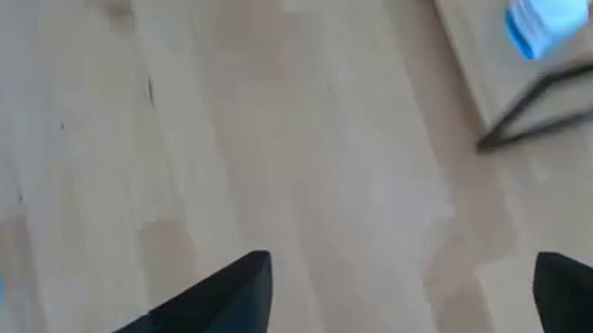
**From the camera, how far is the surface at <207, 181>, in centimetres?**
About 47.1 centimetres.

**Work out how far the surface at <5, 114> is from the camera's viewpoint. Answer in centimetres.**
Somewhere near 50.9 centimetres.

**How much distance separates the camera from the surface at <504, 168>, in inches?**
Looks like 17.3 inches.

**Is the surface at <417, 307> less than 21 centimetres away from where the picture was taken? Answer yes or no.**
No.

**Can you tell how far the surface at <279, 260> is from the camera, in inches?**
I'd say 17.6 inches.

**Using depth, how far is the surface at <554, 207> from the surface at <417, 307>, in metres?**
Just about 0.157 metres.

